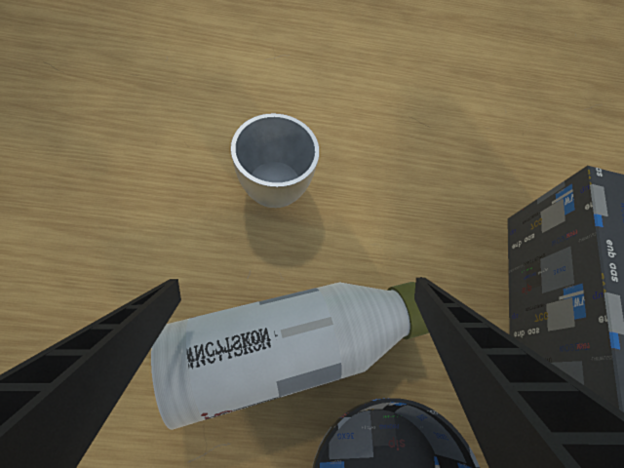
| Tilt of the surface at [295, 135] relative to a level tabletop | 87 deg |
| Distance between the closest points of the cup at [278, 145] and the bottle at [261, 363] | 57 millimetres |
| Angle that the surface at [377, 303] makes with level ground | 29 deg |
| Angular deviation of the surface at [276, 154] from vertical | 19 deg |
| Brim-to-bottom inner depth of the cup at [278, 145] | 39 millimetres |
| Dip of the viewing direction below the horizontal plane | 67 deg |
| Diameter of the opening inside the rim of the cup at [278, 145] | 47 millimetres |
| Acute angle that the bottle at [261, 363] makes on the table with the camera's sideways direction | 15 deg |
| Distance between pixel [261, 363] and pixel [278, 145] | 142 millimetres |
